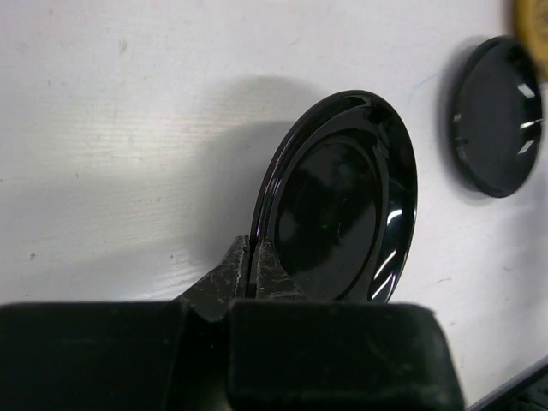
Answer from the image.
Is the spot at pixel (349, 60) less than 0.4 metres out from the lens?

Yep

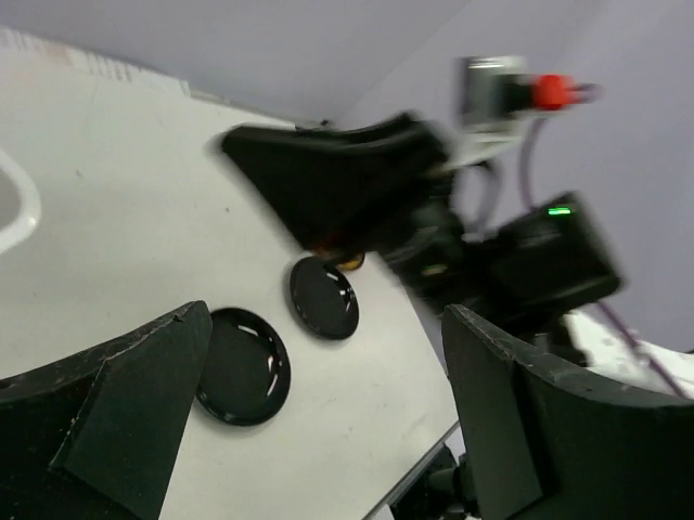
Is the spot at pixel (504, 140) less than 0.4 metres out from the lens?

Yep

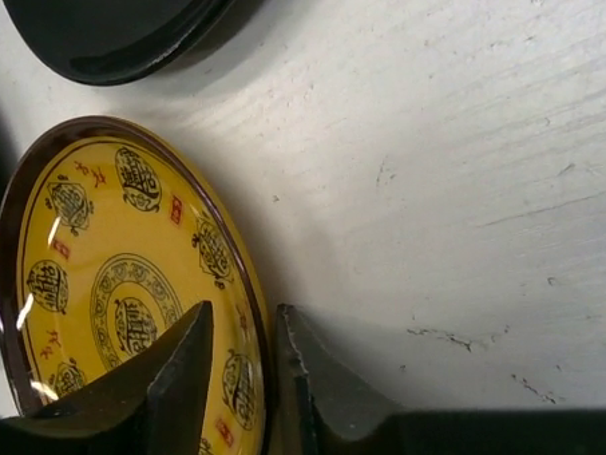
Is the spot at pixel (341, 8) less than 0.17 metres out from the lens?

Yep

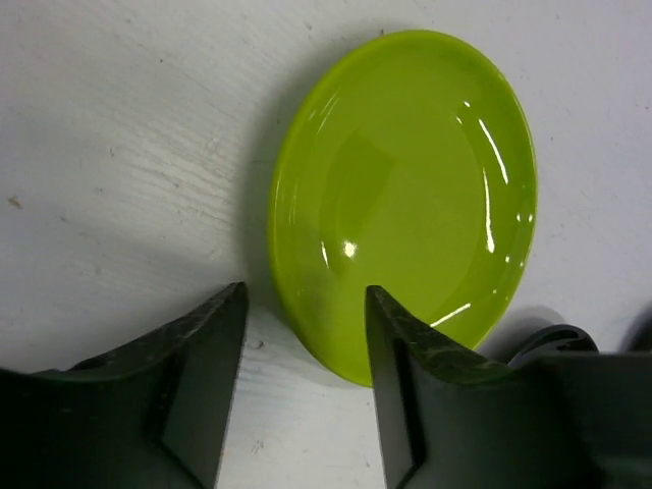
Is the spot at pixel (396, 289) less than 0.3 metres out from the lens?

Yep

